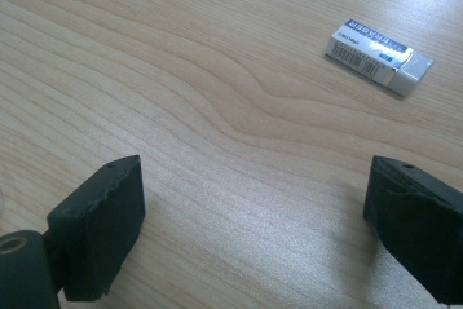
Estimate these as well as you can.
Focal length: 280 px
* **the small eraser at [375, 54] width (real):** 19 millimeters.
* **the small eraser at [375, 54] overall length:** 43 millimeters.
